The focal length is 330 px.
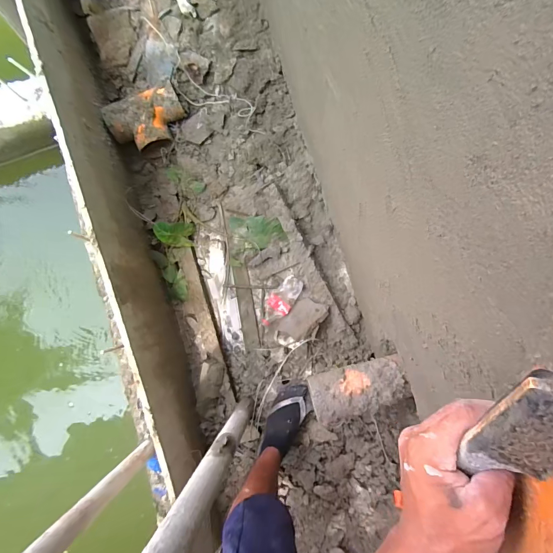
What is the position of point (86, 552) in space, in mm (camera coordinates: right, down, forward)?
(-1120, 1633, 1970)

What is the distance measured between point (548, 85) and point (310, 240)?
3.021 feet

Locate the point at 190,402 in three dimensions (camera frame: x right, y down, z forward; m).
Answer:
(-0.263, 0.385, 1.019)

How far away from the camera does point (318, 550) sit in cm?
90.0

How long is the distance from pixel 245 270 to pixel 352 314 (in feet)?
1.25

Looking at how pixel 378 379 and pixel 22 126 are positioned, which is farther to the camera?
pixel 22 126

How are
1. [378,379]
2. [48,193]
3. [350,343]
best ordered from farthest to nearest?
1. [48,193]
2. [350,343]
3. [378,379]

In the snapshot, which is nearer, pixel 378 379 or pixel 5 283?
pixel 378 379

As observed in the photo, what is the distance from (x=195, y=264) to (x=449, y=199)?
895mm

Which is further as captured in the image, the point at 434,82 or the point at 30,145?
the point at 30,145

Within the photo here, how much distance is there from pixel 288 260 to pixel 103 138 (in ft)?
2.23

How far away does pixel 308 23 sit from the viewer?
0.62 m

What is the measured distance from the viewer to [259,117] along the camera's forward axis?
1.11 metres

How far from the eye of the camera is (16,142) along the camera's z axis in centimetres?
120.0

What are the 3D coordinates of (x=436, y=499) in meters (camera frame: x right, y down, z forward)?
(0.113, 0.157, 0.235)

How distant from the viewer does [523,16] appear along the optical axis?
0.19 m

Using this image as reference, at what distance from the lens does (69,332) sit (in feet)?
4.14

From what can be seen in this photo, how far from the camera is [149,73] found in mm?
1136

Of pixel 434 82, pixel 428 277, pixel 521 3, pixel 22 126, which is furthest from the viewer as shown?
pixel 22 126

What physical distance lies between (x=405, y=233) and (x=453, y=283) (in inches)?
4.58

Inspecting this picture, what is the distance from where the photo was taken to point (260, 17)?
1096 mm

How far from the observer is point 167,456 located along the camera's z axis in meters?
0.73

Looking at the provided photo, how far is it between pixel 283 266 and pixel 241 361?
34.1cm
